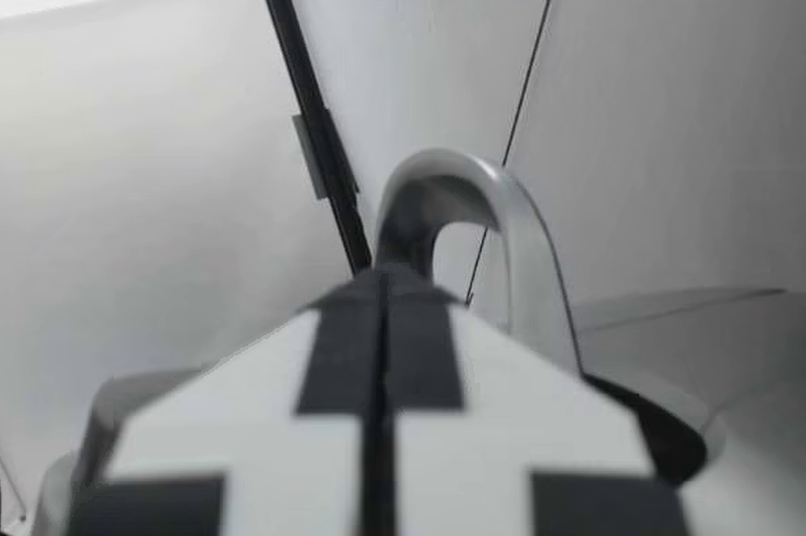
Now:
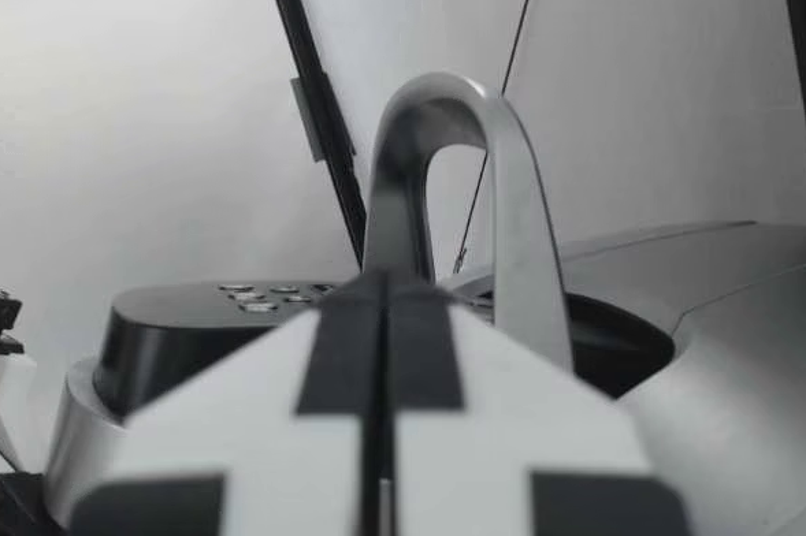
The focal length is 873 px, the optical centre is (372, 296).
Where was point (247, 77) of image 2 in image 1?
[247, 113]
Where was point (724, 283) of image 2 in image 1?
[756, 369]
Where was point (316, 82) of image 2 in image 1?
[318, 118]
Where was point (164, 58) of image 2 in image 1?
[163, 94]
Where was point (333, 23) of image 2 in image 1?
[335, 60]
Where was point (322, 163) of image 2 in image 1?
[324, 201]
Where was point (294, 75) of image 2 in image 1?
[296, 111]
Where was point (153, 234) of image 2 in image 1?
[152, 273]
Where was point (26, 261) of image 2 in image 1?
[22, 301]
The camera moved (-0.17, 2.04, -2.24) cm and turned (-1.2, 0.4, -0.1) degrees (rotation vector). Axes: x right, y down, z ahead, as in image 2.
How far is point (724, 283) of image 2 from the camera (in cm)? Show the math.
Match in image 1: (756, 369)
Lens distortion: small
With the camera's turn undone = (756, 369) rotated by (1.2, -0.4, 0.1) degrees = (748, 351)
Shift in y = 351 - 283 = 68 px
Pixels from centre = 351 - 296 = 55 px
Depth = (focal length · move down - pixels from centre · move ahead) / shift = (873 · 2.04 - 55 · (-2.24)) / 68 = (1780.92 - (-123.2)) / 68 = 1904.12 / 68 = 28.0 cm
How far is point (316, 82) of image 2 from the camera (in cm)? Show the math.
Match in image 1: (318, 118)
Lens distortion: small
With the camera's turn undone = (318, 118) rotated by (1.2, -0.4, 0.1) degrees = (312, 99)
Shift in y = 99 - 82 = 17 px
Pixels from centre = 99 - 296 = -197 px
Depth = (focal length · move down - pixels from centre · move ahead) / shift = (873 · 2.04 - (-197) · (-2.24)) / 17 = (1780.92 - 441.28) / 17 = 1339.64 / 17 = 78.8 cm
